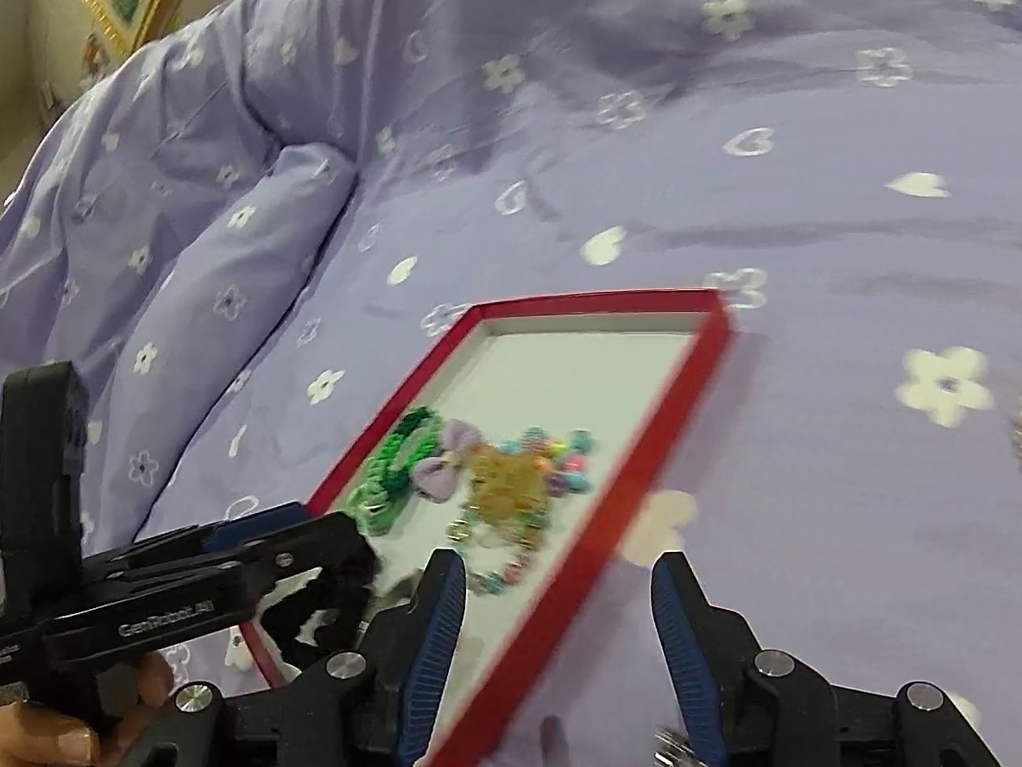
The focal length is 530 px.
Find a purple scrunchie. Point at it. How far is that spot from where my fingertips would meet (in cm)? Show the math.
Where the fingertips would meet: pixel (556, 573), depth ≈ 12.9 cm
Purple scrunchie: pixel (438, 474), depth ≈ 30.0 cm
Forward = object depth - fingertip depth = 30.0 - 12.9 = 17.1 cm
Right of the fingertips ≈ -6.7 cm
Down from the fingertips ≈ -0.9 cm
Straight-line distance = √(forward² + right² + down²) = √(17.1² + (-6.7)² + (-0.9)²) = 18.4 cm
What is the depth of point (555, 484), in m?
0.254
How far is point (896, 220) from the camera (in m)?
0.242
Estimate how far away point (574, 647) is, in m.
0.195
